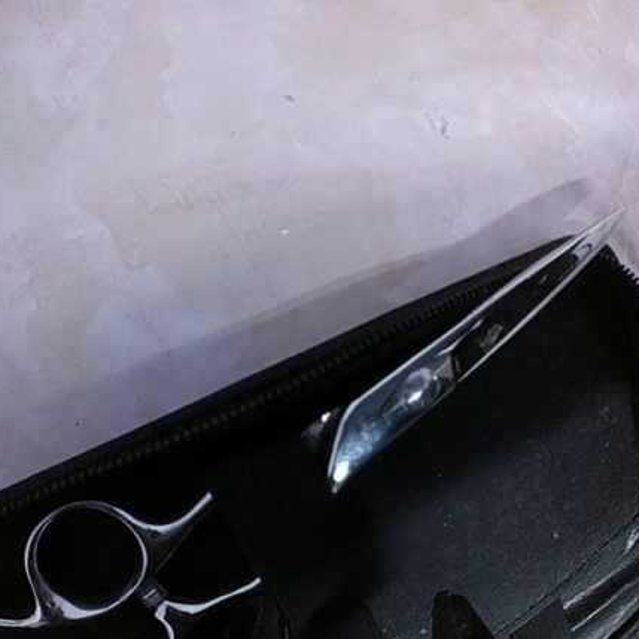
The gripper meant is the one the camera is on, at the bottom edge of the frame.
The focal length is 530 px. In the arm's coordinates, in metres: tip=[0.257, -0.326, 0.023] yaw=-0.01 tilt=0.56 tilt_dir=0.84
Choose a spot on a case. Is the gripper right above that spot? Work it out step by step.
Case: at (542, 492)
Spot straight below the gripper: (341, 601)
Offset right in the image ~ 0.057 m
Offset up in the image ~ 0.014 m
Image right, in the arm's axes = (cos(yaw), sin(yaw)) = (cos(-0.01), sin(-0.01)) = (1.000, -0.010)
Image up, in the arm's axes = (-sin(yaw), cos(yaw)) = (0.010, 1.000)
Move = offset right * image right + offset up * image up = 0.057 * (1.000, -0.010) + 0.014 * (0.010, 1.000) = (0.057, 0.013) m
Target = tip + move = (0.257, -0.326) + (0.057, 0.013) = (0.314, -0.313) m
Distance to move = sqrt(0.057**2 + 0.013**2) = 0.058 m
Lined up (within 0.02 m)? 0.058 >= 0.02, so no
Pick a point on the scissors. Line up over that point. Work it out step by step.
Scissors: at (446, 365)
Spot straight below the gripper: (341, 601)
Offset right in the image ~ 0.024 m
Offset up in the image ~ 0.048 m
Image right, in the arm's axes = (cos(yaw), sin(yaw)) = (cos(-0.01), sin(-0.01)) = (1.000, -0.010)
Image up, in the arm's axes = (-sin(yaw), cos(yaw)) = (0.010, 1.000)
Move = offset right * image right + offset up * image up = 0.024 * (1.000, -0.010) + 0.048 * (0.010, 1.000) = (0.024, 0.048) m
Target = tip + move = (0.257, -0.326) + (0.024, 0.048) = (0.281, -0.278) m
Distance to move = sqrt(0.024**2 + 0.048**2) = 0.054 m
Lined up to begin with (within 0.02 m)? 0.054 >= 0.02, so no
